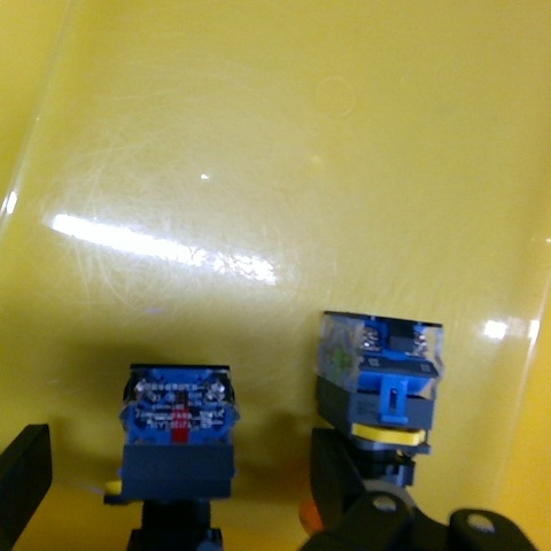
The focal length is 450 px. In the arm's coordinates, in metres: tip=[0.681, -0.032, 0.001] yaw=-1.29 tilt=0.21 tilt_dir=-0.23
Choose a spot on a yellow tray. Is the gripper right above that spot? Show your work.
Yellow tray: at (154, 180)
Spot straight below the gripper: (185, 439)
Gap right in the image ≈ -0.011 m
Gap up in the image ≈ 0.097 m
Image right, in the arm's axes = (cos(yaw), sin(yaw)) = (cos(-1.29), sin(-1.29)) = (0.277, -0.961)
Image up, in the arm's axes = (-sin(yaw), cos(yaw)) = (0.961, 0.277)
Move = gap right * image right + gap up * image up = -0.011 * (0.277, -0.961) + 0.097 * (0.961, 0.277) = (0.090, 0.037) m
Goal = tip + move = (0.681, -0.032) + (0.090, 0.037) = (0.771, 0.005) m
Distance to move = sqrt(0.090^2 + 0.037^2) = 0.097 m
Lined up (within 0.02 m)? 0.097 >= 0.02, so no
